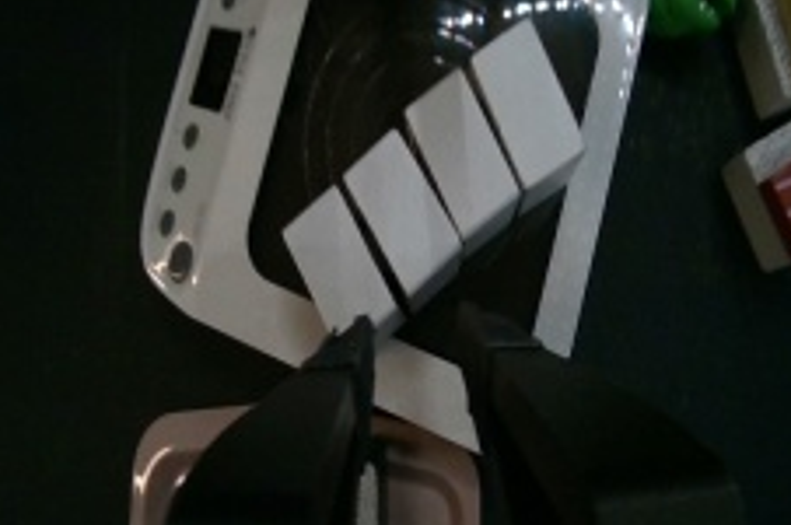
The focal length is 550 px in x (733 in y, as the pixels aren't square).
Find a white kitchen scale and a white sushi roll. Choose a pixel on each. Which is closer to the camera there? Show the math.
White kitchen scale: at (257, 36), depth ≈ 21.9 cm
White sushi roll: at (449, 176), depth ≈ 17.0 cm
Compare the depths: 17.0 < 21.9
Answer: white sushi roll
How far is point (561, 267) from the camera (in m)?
0.196
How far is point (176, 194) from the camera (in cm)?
22.3
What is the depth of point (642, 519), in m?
0.071
